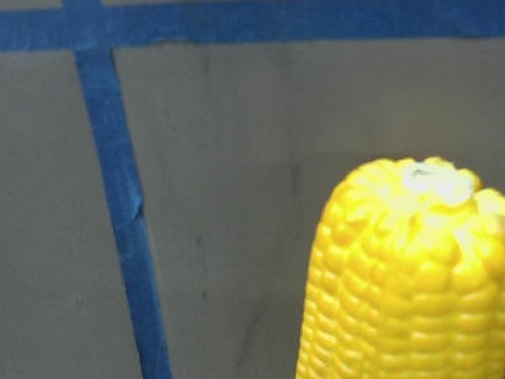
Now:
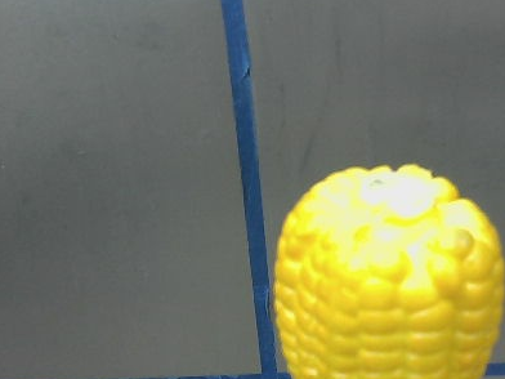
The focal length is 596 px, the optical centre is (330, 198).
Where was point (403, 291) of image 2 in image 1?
moved
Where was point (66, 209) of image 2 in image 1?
out of view
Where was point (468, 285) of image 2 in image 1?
moved
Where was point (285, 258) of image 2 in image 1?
moved
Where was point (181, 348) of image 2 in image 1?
out of view
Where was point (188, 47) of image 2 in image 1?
[36, 166]
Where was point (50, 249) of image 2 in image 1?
out of view
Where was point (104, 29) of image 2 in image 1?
out of view
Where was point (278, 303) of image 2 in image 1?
moved
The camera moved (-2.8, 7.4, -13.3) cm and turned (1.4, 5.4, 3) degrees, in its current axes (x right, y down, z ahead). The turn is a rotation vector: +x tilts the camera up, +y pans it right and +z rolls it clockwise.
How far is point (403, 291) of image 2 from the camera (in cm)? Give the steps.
Same point in image 1: it moved, so can't triangulate
Estimated depth ≈ 10.8 cm
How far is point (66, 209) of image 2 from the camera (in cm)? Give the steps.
Same point in image 1: out of view, so can't triangulate
Estimated depth ≈ 32.3 cm
